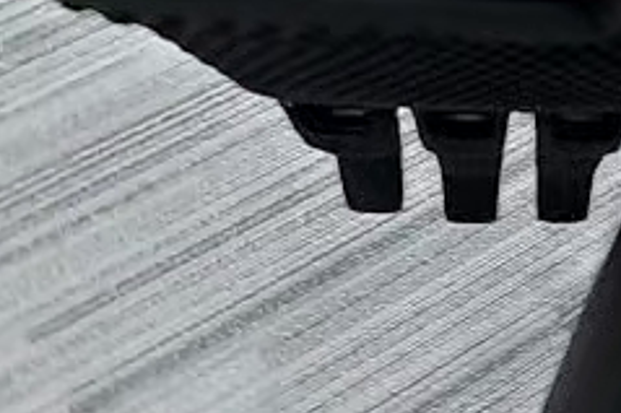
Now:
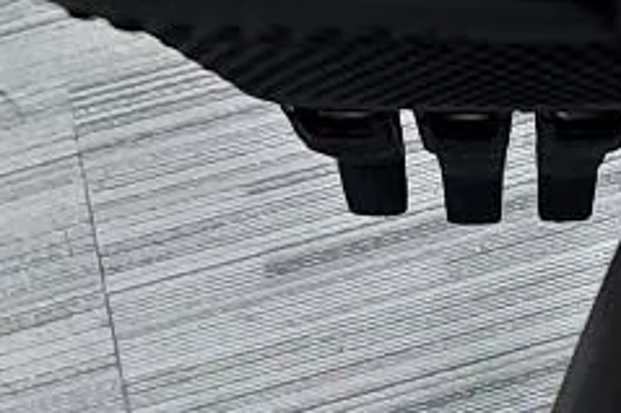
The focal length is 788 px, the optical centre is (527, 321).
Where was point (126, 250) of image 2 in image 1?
out of view
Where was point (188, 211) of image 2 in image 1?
out of view
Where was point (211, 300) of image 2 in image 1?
out of view
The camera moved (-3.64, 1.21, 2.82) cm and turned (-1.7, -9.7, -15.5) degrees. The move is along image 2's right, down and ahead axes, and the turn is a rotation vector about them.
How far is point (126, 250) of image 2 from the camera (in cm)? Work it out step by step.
Match in image 1: out of view, so can't triangulate
Estimated depth ≈ 62.0 cm
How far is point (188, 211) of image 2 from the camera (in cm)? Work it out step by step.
Match in image 1: out of view, so can't triangulate
Estimated depth ≈ 62.6 cm
